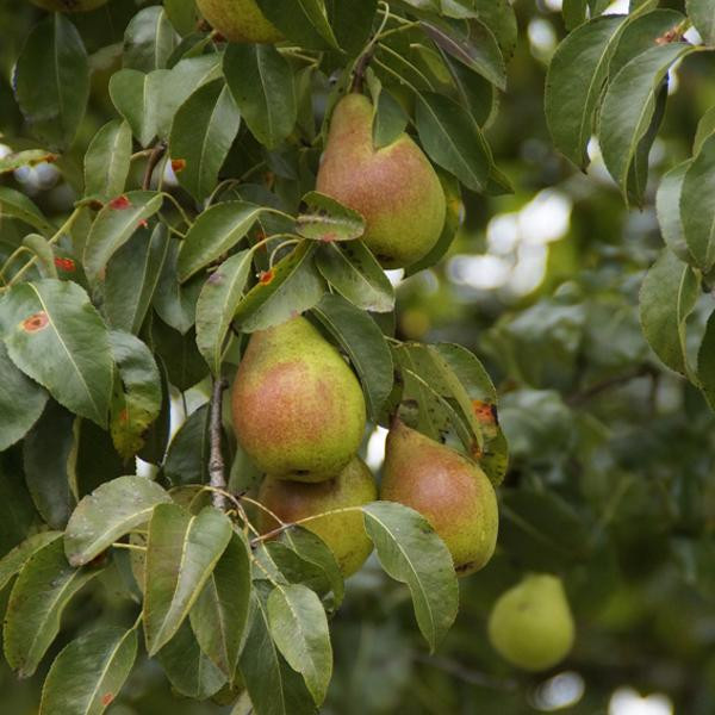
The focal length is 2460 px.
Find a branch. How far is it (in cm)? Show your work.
Location: (216, 447)
Edge pixels: (216, 379), (217, 508)
Size in the image = sqrt((217 - 216)^2 + (508 - 379)^2) = 129 px
Real size ≈ 6.6 cm
Depth = focal length * real size / size in the image = 2460 * 6.6 / 129 = 125.9 cm
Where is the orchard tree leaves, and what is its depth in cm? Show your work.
Location: (416, 565)
Edge pixels: (383, 502), (448, 629)
Size in the image = sqrt((448 - 383)^2 + (629 - 502)^2) = 143 px
Real size ≈ 7.2 cm
Depth = focal length * real size / size in the image = 2460 * 7.2 / 143 = 123.9 cm
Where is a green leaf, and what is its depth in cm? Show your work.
Location: (634, 110)
Edge pixels: (611, 175), (657, 45)
Size in the image = sqrt((657 - 611)^2 + (175 - 45)^2) = 138 px
Real size ≈ 7.1 cm
Depth = focal length * real size / size in the image = 2460 * 7.1 / 138 = 126.6 cm
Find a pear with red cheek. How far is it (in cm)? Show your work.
Location: (383, 185)
Edge pixels: (335, 107), (424, 255)
Size in the image = sqrt((424 - 335)^2 + (255 - 107)^2) = 173 px
Real size ≈ 9.3 cm
Depth = focal length * real size / size in the image = 2460 * 9.3 / 173 = 132.2 cm
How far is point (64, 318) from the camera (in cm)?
125.1
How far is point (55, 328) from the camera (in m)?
1.244
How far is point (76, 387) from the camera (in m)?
1.236
